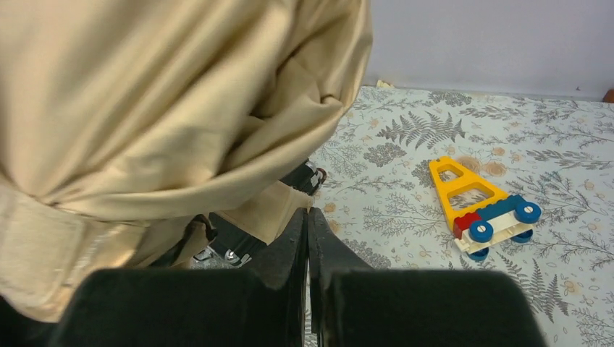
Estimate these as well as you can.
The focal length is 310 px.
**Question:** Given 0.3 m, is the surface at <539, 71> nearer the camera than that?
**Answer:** No.

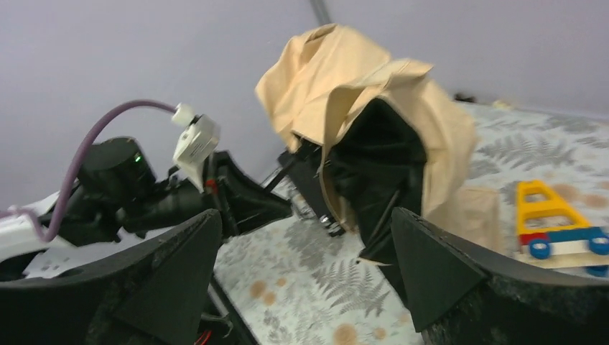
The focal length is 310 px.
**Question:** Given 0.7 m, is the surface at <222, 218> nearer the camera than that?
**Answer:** Yes.

